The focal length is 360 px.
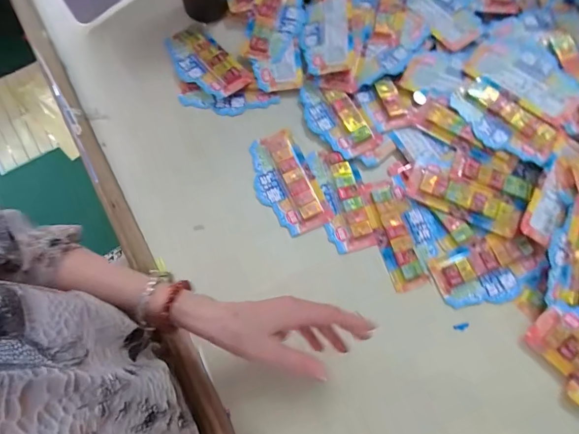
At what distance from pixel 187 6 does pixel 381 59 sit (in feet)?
0.989

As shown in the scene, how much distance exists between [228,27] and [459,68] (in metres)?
0.347

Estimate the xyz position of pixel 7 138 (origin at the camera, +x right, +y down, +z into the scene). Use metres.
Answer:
(-1.024, -0.285, 1.309)

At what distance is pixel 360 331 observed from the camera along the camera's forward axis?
33.9cm

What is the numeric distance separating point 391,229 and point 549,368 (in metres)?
0.239

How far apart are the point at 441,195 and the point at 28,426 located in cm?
45.0

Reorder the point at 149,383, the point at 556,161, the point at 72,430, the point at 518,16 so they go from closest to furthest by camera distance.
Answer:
the point at 72,430 < the point at 149,383 < the point at 556,161 < the point at 518,16

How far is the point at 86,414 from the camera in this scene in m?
0.217

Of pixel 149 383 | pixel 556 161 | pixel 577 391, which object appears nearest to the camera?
pixel 149 383

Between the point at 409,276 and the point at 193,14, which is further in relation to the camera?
the point at 193,14

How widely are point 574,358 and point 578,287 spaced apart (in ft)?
0.266

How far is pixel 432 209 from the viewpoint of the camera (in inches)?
18.39

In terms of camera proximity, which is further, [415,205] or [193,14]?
[193,14]

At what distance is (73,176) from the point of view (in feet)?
3.714

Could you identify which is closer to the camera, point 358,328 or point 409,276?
point 358,328

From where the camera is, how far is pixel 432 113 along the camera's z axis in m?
0.487

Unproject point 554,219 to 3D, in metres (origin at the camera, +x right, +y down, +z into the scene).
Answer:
(0.327, 0.003, 0.446)

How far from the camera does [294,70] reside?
1.675 feet

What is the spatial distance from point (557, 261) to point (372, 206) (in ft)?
0.734

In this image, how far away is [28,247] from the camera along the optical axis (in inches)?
12.70

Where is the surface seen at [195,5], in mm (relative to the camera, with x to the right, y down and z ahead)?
(-140, -315, 539)

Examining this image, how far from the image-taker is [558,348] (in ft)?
1.352

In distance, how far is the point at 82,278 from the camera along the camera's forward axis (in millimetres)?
327
